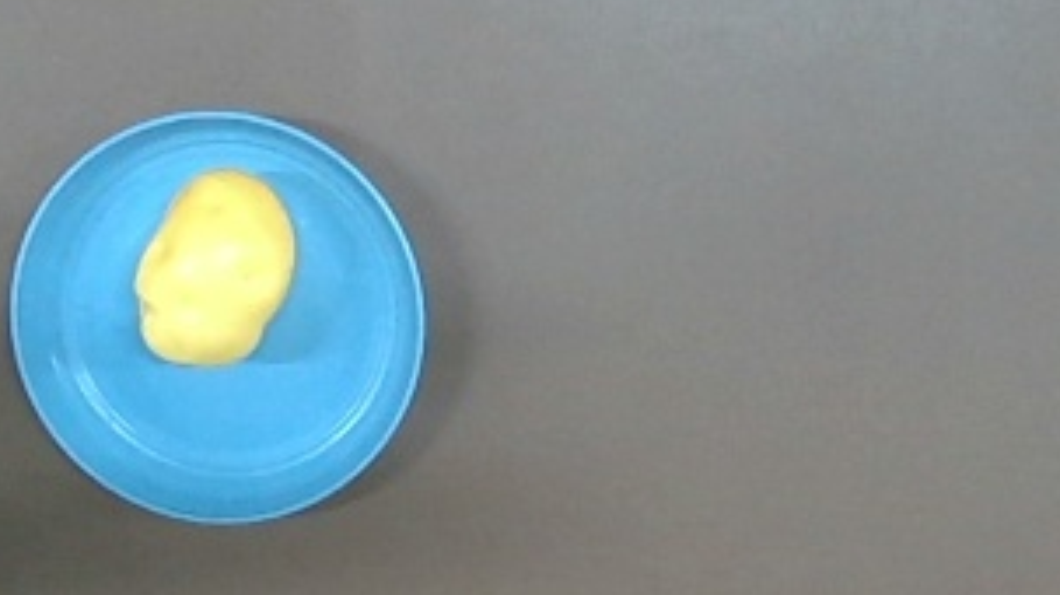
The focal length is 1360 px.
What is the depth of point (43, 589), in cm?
68.9
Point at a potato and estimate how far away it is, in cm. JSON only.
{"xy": [215, 267], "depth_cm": 60.0}
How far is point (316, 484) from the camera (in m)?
0.654
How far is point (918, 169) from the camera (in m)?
0.654
